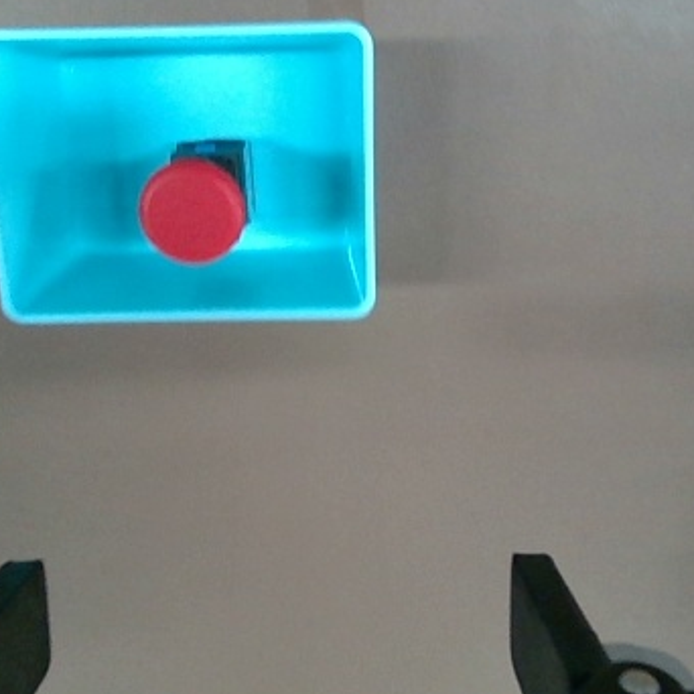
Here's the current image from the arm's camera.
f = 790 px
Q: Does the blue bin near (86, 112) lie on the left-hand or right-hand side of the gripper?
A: Left.
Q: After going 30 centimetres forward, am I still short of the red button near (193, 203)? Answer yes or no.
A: No.
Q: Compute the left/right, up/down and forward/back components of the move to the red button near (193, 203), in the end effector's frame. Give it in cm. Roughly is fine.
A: 4 centimetres left / 8 centimetres up / 12 centimetres forward.
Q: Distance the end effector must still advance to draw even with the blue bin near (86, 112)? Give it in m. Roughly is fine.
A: 0.19 metres.
